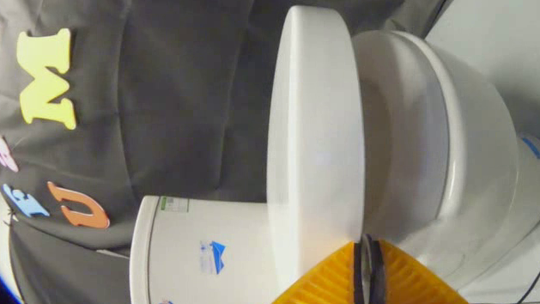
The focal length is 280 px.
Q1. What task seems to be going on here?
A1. The gripper seems to be opening or closing the lid of a toilet.

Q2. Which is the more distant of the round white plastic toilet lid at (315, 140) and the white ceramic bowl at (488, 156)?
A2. The white ceramic bowl.

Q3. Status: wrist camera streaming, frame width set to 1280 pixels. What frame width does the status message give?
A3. 1280 pixels

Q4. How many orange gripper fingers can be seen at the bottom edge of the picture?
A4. Two fingers.

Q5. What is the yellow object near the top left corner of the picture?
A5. It is a yellow letter M.

